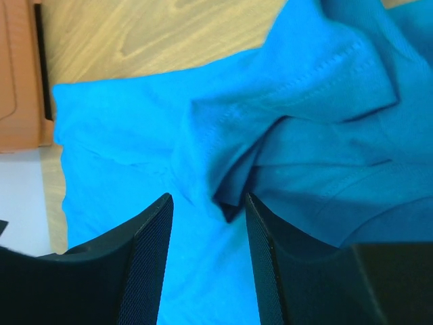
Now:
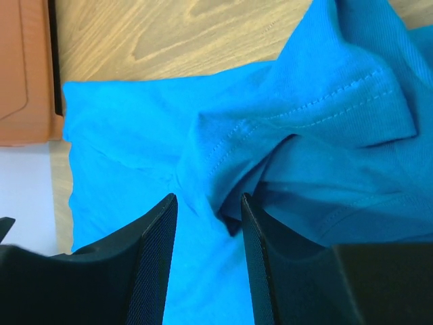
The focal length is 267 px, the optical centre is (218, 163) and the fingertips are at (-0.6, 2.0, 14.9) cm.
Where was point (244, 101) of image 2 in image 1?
[235, 86]
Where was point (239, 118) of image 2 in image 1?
[231, 103]
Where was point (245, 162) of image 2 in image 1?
[238, 145]
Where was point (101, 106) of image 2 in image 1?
[92, 106]
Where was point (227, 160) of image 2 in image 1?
[220, 144]
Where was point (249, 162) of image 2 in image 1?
[242, 145]
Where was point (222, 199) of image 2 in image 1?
[217, 185]
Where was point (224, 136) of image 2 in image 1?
[217, 121]
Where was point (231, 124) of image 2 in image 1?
[222, 109]
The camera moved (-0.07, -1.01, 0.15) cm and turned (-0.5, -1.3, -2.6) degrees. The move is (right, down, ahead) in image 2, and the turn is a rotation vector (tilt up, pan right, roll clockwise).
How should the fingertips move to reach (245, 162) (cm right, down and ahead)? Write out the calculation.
Match in image 1: (238, 145)
Lens distortion: small
With the camera's turn undone = (238, 145) rotated by (0.5, 1.3, 2.6) degrees = (245, 144)
Disparity in y = 144 - 162 = -18 px
Pixels from centre = 144 - 163 = -19 px
Depth = (focal length * move down - pixels from centre * move ahead) / disparity = (267 * (-1.01) - (-19) * 0.15) / (-18) = (-269.67 - (-2.85)) / (-18) = -266.82 / (-18) = 14.8 cm
Right of the camera = (x - centre x) * depth / focal length = (245 - 218) * 14.8 / 267 = 1.5 cm
Down from the camera = (y - centre y) * depth / focal length = (162 - 163) * 14.8 / 267 = -0.1 cm
Offset = (right, down, depth) - fingertips = (1.5, -0.1, 14.8) - (-0.6, 2.0, 14.9) = (2.1, -2.1, -0.1) cm
Between the fingers? maybe
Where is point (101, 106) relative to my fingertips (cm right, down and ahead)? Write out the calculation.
Match in image 1: (92, 106)
Lens distortion: small
With the camera's turn undone = (92, 106) rotated by (0.5, 1.3, 2.6) degrees = (102, 99)
Disparity in y = 99 - 106 = -7 px, too small to triangulate
Depth ≈ 35.0 cm
Right of the camera = (x - centre x) * depth / focal length = (101 - 218) * 35.0 / 267 = -15.3 cm
Down from the camera = (y - centre y) * depth / focal length = (106 - 163) * 35.0 / 267 = -7.5 cm
Offset = (right, down, depth) - fingertips = (-15.3, -7.5, 35.0) - (-0.6, 2.0, 14.9) = (-14.7, -9.5, 20.1) cm
Between the fingers? no
